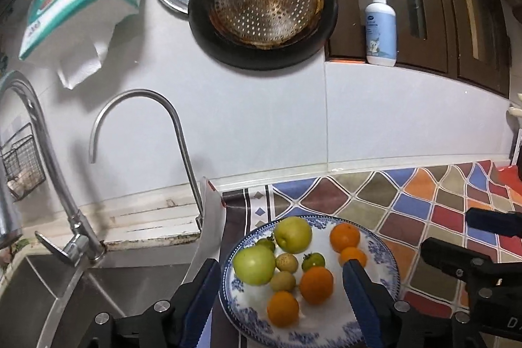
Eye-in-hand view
* **the green apple-the blue-patterned white plate closer to camera:** The blue-patterned white plate
* **line length the green apple located at (254, 266) to the yellow-green fruit located at (293, 234):** 6.7 centimeters
* **the green apple - width:** 4.8 centimeters
